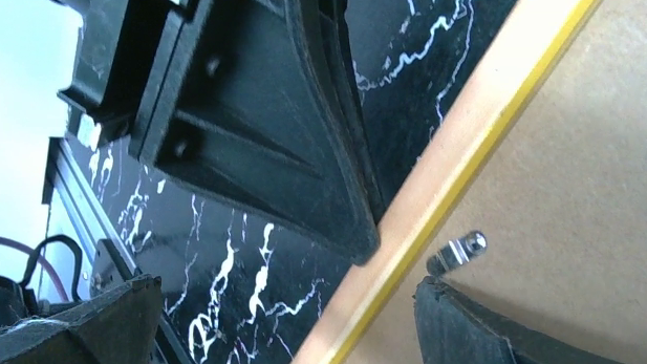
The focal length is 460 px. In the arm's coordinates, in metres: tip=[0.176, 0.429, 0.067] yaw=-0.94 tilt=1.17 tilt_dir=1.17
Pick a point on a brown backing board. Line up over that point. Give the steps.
Brown backing board: at (608, 206)
Spot straight below the gripper: (361, 280)
Offset right in the image ≈ 0.082 m
Offset up in the image ≈ 0.023 m
Image right, in the arm's axes = (cos(yaw), sin(yaw)) = (cos(-0.94), sin(-0.94)) = (0.590, -0.808)
Image up, in the arm's axes = (-sin(yaw), cos(yaw)) = (0.808, 0.590)
Move = offset right × image right + offset up × image up = 0.082 × (0.590, -0.808) + 0.023 × (0.808, 0.590) = (0.067, -0.053) m
New position = tip + move = (0.176, 0.429) + (0.067, -0.053) = (0.243, 0.376) m
Distance to move = √(0.067² + (-0.053)²) = 0.085 m
Lined up before moving (within 0.02 m)? 0.085 ≥ 0.02, so no
